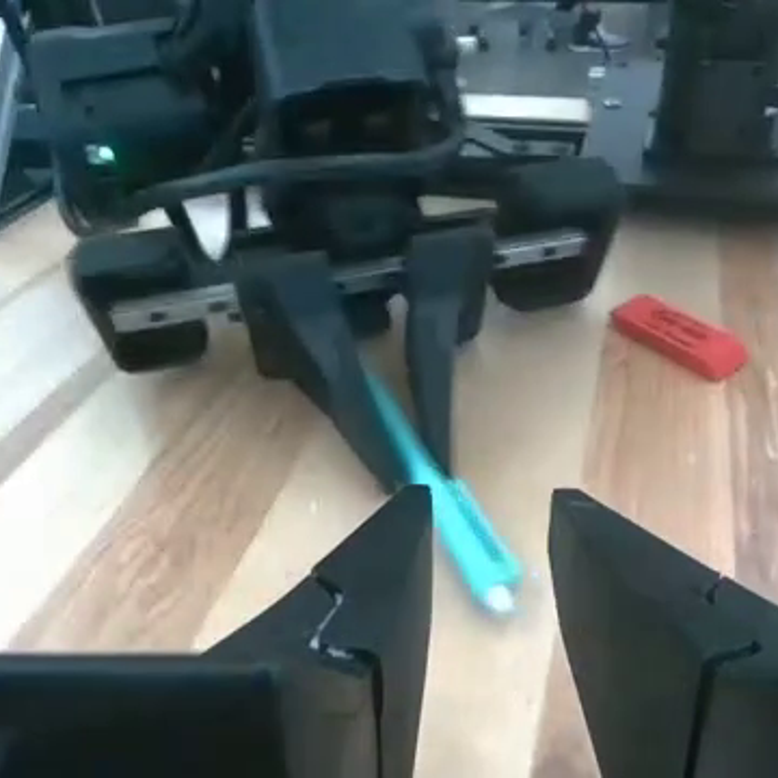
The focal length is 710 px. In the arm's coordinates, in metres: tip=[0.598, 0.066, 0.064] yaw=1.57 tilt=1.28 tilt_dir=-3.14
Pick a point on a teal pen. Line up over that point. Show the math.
Teal pen: pixel (489, 565)
Going straight down, the gripper lands at: (478, 745)
Offset right in the picture ≈ 0.005 m
Offset up in the picture ≈ 0.043 m
Picture right, in the arm's axes = (cos(yaw), sin(yaw)) = (cos(1.57), sin(1.57)) = (0.001, 1.000)
Picture up, in the arm's axes = (-sin(yaw), cos(yaw)) = (-1.000, 0.001)
Move = offset right × picture right + offset up × picture up = 0.005 × (0.001, 1.000) + 0.043 × (-1.000, 0.001) = (-0.043, 0.005) m
New position = tip + move = (0.598, 0.066) + (-0.043, 0.005) = (0.555, 0.071) m
Distance to move = √((-0.043)² + 0.005²) = 0.043 m
Lined up before the move (within 0.02 m)? 0.043 ≥ 0.02, so no
